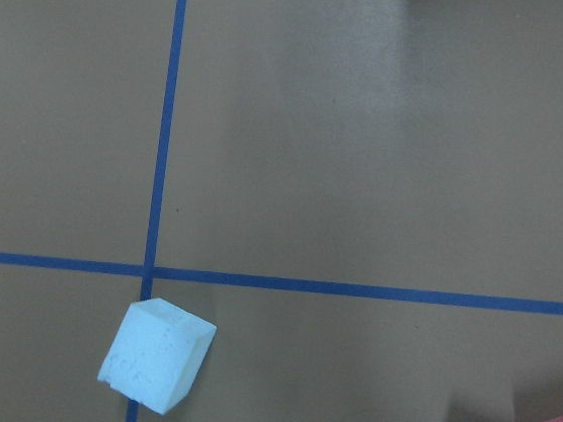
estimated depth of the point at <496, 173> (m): 0.385
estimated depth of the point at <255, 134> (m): 0.415
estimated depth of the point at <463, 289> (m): 0.380
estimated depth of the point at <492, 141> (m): 0.388
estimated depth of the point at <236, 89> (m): 0.422
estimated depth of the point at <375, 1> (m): 0.415
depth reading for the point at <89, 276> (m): 0.422
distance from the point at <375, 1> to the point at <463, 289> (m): 0.264
